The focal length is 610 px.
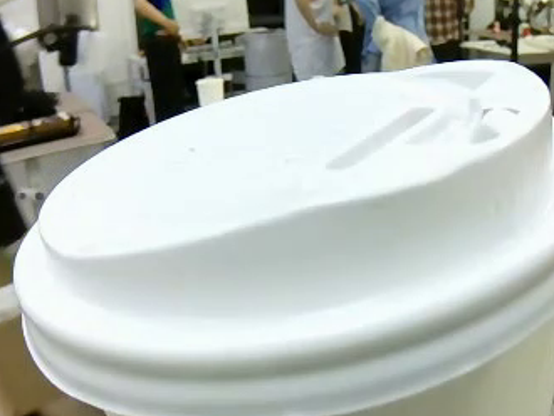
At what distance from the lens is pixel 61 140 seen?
6.735 ft

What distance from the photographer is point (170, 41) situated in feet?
14.624

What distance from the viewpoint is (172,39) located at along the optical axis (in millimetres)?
4445

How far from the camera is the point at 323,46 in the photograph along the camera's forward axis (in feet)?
10.502

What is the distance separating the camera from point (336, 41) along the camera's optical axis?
127.27 inches

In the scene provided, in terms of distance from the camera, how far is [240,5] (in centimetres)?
513.9

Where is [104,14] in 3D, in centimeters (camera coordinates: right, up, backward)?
(-183.1, 205.2, -609.6)

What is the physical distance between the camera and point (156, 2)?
167.60 inches

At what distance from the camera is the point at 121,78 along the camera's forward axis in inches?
250.29

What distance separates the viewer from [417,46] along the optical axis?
2.719 metres
